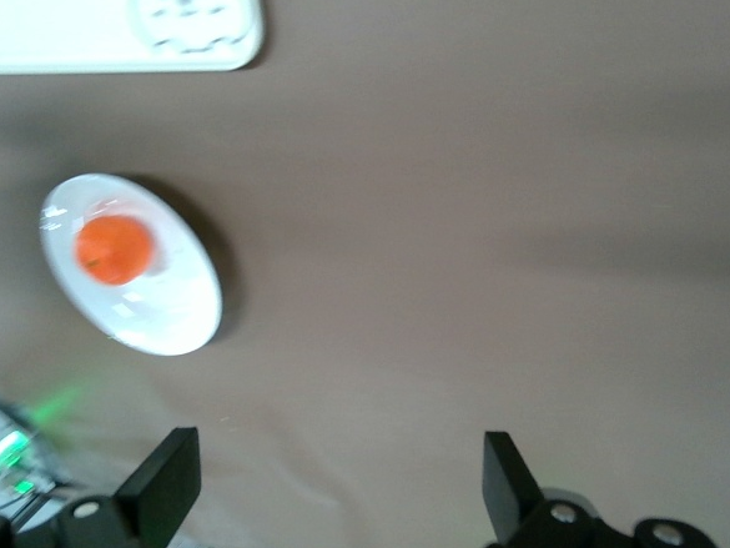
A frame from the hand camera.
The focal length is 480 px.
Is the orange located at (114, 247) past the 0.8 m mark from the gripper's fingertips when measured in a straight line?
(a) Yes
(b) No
b
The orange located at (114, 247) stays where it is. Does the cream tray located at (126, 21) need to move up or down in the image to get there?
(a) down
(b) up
a
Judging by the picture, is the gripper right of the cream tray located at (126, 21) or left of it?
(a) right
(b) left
a
